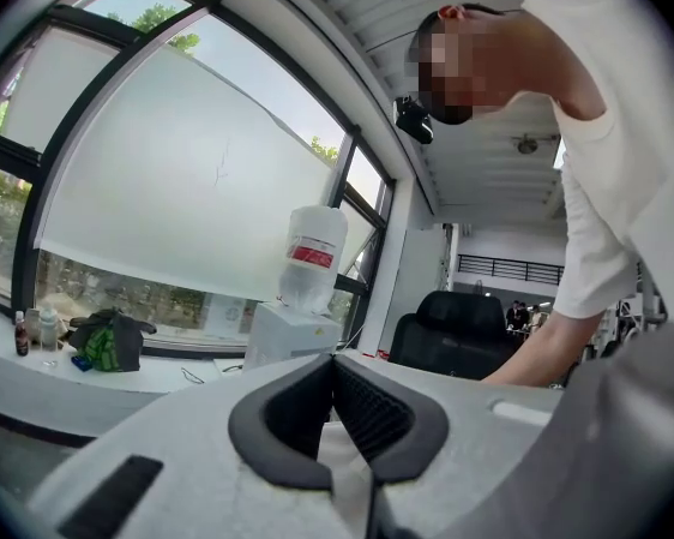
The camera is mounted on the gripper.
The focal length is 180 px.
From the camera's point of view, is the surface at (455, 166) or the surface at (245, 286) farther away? The surface at (455, 166).
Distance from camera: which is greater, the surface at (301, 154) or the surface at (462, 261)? The surface at (462, 261).
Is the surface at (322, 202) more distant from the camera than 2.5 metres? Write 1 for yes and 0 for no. 0
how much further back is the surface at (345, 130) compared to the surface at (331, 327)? 0.72 metres.
